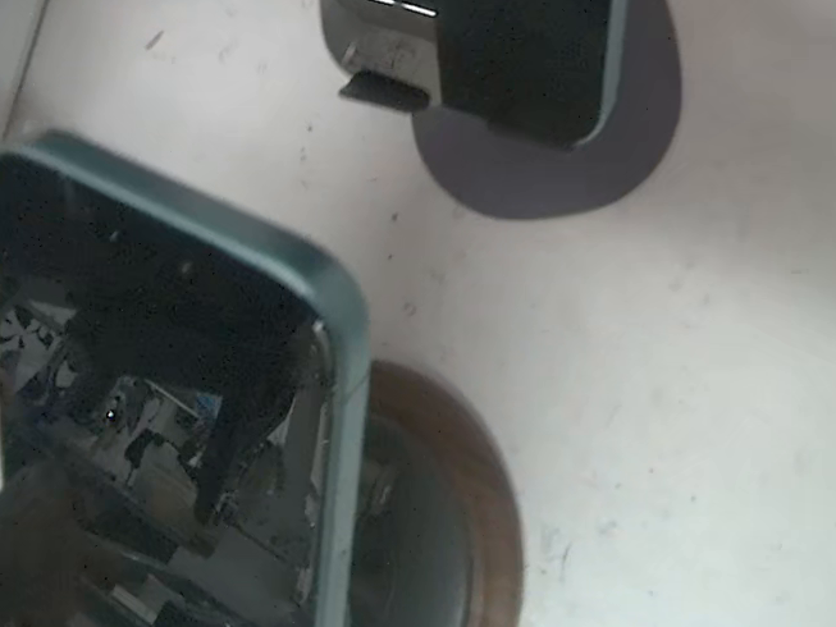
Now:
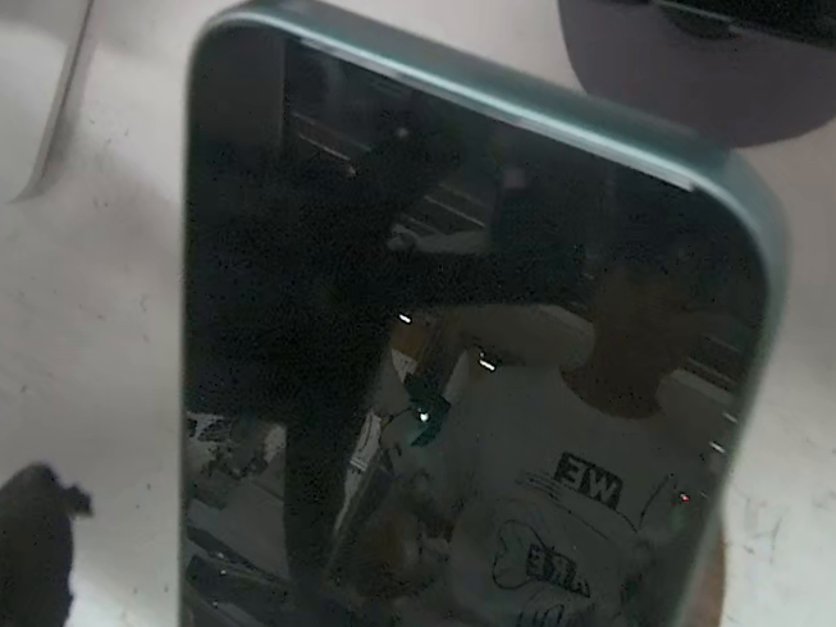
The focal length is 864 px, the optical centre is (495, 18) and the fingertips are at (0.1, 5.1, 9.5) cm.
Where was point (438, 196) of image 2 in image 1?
[148, 284]
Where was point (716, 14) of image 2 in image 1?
[477, 117]
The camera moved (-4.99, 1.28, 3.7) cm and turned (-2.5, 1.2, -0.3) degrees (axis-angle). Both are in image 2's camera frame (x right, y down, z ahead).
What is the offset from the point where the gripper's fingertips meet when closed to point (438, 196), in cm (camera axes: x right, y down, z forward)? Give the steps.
Match in image 1: (148, 284)
Lens distortion: small
Without the rotation = (148, 284) rotated by (2.5, -1.2, 0.3) degrees = (130, 244)
Shift in x = 130 - 438 = -308 px
Pixels from centre = 130 - 495 = -365 px
Depth = (focal length * move right - pixels from centre * move ahead) / shift = (864 * (-4.99) - (-365) * 3.7) / (-308) = (-4311.36 - (-1350.5)) / (-308) = -2960.86 / (-308) = 9.6 cm
Right of the camera ~ -0.6 cm
Down from the camera ~ 1.8 cm
From the fingertips = (right, down, depth) - fingertips = (-0.6, 1.8, 9.6) - (0.1, 5.1, 9.5) = (-0.7, -3.3, 0.1) cm
Would closing now pinch that exact spot? no
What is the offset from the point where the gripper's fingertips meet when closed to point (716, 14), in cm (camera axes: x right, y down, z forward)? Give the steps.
Match in image 1: (477, 117)
Lens distortion: small
Without the rotation = (477, 117) rotated by (2.5, -1.2, 0.3) degrees = (459, 79)
Shift in x = 459 - 716 = -257 px
Pixels from centre = 459 - 495 = -36 px
Depth = (focal length * move right - pixels from centre * move ahead) / shift = (864 * (-4.99) - (-36) * 3.7) / (-257) = (-4311.36 - (-133.2)) / (-257) = -4178.16 / (-257) = 16.3 cm
Right of the camera = (x - centre x) * depth / focal length = (716 - 495) * 16.3 / 864 = 4.2 cm
Down from the camera = (y - centre y) * depth / focal length = (14 - 18) * 16.3 / 864 = -0.1 cm
From the fingertips = (right, down, depth) - fingertips = (4.2, -0.1, 16.3) - (0.1, 5.1, 9.5) = (4.1, -5.2, 6.8) cm
Would closing now pinch that exact spot? no
